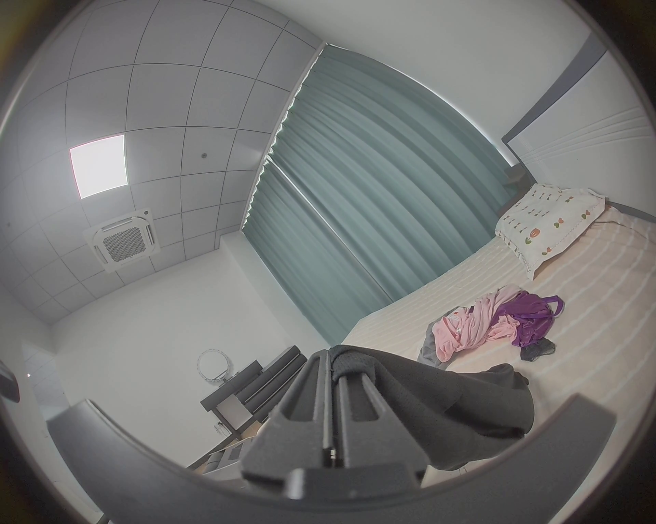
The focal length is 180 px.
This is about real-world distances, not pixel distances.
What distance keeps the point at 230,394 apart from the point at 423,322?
256.0 centimetres

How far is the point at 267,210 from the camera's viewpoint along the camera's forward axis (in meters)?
2.662

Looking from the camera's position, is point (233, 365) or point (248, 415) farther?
point (233, 365)

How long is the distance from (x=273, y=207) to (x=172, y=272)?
7.223ft

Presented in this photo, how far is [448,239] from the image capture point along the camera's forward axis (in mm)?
1366

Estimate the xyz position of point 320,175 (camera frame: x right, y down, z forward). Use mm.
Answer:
(-77, -989, 1883)

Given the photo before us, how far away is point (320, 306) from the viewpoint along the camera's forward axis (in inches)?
106.22

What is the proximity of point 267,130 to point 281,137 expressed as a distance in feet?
0.670

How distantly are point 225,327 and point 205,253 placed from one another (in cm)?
150.4

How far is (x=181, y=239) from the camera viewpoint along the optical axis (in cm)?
230.8

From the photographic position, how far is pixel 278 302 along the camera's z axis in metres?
2.956

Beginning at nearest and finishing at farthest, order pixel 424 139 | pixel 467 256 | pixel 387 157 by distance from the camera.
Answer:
pixel 424 139 → pixel 467 256 → pixel 387 157

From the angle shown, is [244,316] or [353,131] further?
[244,316]

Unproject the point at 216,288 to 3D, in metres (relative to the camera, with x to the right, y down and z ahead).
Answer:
(-1.993, 0.470, 2.850)

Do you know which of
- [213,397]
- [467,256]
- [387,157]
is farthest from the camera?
[213,397]

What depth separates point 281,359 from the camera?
8.141 feet

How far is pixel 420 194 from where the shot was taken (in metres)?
1.384

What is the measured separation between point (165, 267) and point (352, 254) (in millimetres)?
3198

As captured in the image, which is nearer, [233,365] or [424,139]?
[424,139]

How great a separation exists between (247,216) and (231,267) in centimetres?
102.8

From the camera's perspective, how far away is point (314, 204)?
81.94 inches

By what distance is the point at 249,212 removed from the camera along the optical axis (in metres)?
2.990

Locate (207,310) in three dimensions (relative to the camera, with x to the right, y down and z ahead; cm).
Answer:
(-202.0, 81.1, 256.5)
